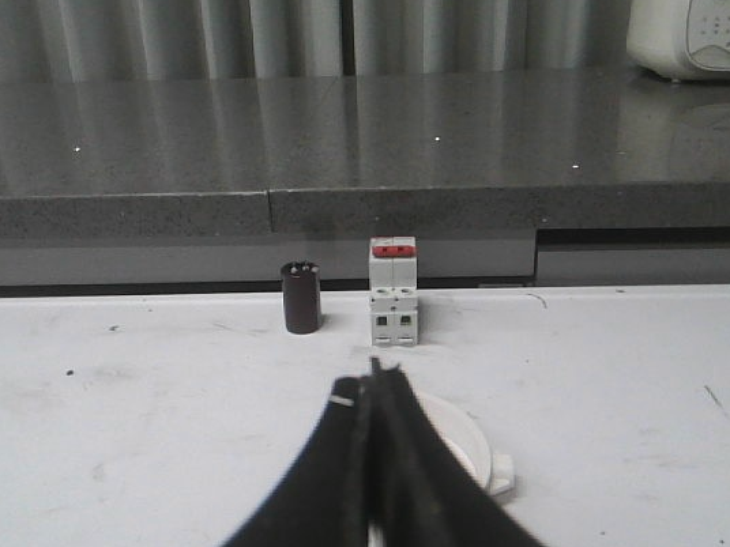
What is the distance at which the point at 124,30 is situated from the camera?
3.242ft

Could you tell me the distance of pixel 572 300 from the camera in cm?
56.6

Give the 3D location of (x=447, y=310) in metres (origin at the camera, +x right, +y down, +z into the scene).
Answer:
(0.068, 0.031, 0.558)

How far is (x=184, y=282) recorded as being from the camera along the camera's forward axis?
0.610 metres

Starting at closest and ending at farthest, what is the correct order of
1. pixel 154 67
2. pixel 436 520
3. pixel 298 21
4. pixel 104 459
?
pixel 436 520 → pixel 104 459 → pixel 154 67 → pixel 298 21

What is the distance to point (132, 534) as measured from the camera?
1.171ft

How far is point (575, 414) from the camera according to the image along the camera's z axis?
0.431m

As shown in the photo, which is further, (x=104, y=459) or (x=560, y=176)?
(x=560, y=176)

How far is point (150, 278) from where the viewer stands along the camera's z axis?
608mm

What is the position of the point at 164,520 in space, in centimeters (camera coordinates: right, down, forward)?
(-10.6, 13.1, 36.4)

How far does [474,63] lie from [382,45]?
163 millimetres

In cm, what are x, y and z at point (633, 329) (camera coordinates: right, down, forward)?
(20.6, 4.3, 52.0)

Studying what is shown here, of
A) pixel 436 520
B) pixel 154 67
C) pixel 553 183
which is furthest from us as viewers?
pixel 154 67

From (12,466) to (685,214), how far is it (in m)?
0.521

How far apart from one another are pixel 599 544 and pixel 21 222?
1.664 feet

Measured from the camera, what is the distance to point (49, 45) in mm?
1002

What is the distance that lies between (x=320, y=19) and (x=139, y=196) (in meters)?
0.631

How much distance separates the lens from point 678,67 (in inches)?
34.62

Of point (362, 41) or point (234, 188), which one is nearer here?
point (234, 188)

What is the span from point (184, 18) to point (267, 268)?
1.883 feet

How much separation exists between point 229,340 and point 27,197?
218 mm

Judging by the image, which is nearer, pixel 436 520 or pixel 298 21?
pixel 436 520

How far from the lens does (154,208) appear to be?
22.38 inches
